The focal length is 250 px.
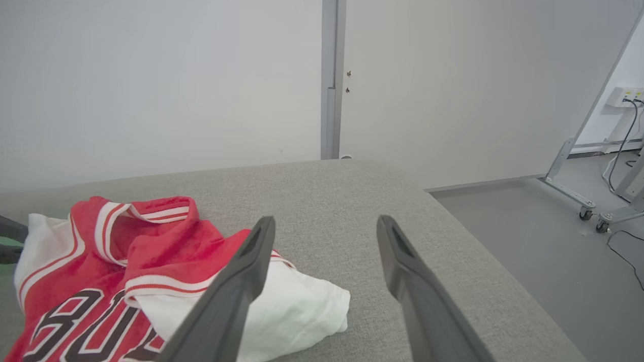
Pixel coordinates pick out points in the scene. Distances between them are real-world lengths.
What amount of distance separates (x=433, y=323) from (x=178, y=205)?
0.931ft

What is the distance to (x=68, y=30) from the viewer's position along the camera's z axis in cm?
38.2

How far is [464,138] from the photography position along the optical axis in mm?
780

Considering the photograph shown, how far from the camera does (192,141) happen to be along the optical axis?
53.1cm

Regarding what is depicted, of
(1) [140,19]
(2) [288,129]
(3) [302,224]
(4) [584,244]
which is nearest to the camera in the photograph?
(3) [302,224]

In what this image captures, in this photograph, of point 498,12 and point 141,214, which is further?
point 498,12

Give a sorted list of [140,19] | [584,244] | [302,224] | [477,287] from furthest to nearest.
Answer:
[584,244]
[140,19]
[302,224]
[477,287]

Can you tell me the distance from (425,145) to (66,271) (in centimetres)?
79.0

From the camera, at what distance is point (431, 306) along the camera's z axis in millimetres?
66

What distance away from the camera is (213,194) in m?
0.34

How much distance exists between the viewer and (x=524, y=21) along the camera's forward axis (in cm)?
62.6

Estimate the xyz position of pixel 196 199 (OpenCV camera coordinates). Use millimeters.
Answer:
(-169, 25, 336)

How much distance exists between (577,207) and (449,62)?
0.78m

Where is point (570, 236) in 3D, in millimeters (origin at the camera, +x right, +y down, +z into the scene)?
(811, 181, 794)

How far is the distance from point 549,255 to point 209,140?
1002mm

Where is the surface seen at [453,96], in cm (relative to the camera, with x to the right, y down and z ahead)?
(36.4, -23.6, 69.3)

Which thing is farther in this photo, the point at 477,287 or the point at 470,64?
the point at 470,64

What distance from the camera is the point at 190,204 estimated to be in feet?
0.89

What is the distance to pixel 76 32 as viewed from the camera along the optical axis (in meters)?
0.39

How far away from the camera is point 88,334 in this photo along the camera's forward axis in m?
0.17

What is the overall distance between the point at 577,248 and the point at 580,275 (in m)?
0.12

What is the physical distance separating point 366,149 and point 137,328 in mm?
627

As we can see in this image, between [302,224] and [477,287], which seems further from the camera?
[302,224]
